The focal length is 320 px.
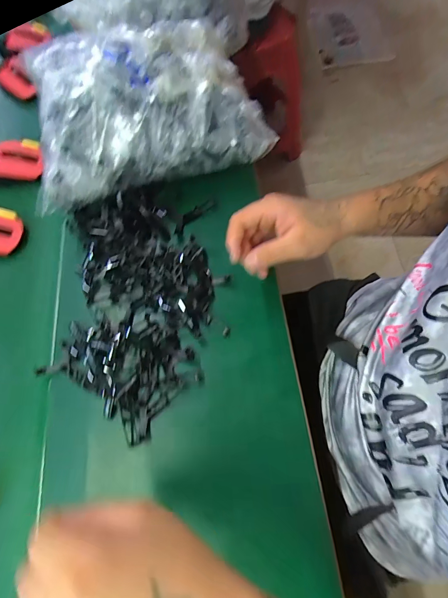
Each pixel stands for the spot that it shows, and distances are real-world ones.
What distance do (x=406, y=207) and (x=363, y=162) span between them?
111.6 cm

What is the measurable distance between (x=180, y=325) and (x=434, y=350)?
0.267m

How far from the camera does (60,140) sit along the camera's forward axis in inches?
15.06

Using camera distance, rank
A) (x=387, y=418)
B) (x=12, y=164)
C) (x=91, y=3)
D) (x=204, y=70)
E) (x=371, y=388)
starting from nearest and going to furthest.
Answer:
(x=387, y=418) < (x=371, y=388) < (x=204, y=70) < (x=91, y=3) < (x=12, y=164)

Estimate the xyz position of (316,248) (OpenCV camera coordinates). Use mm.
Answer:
(100, -55, 350)

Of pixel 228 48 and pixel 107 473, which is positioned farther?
pixel 228 48

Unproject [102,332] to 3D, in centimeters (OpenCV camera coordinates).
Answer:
(-15.2, 4.2, 40.6)

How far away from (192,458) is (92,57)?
0.481 m

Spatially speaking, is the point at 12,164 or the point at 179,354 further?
the point at 12,164

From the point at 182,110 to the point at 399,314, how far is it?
34.4 cm

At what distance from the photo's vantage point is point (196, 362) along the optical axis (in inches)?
15.83

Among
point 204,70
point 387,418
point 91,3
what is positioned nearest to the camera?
point 387,418

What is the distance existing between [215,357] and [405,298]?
22.3 cm

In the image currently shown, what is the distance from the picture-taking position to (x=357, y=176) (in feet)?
4.265

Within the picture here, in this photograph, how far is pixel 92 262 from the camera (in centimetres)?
44.4

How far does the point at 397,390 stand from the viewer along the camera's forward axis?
0.308 m

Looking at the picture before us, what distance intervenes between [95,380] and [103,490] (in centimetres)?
11.7

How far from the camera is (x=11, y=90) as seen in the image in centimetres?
58.0

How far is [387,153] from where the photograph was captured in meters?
1.336

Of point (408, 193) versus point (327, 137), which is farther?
point (327, 137)

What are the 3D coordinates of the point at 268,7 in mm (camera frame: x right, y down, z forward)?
(115, -752, 836)

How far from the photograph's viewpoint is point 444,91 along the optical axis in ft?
4.284

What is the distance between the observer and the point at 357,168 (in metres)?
1.313
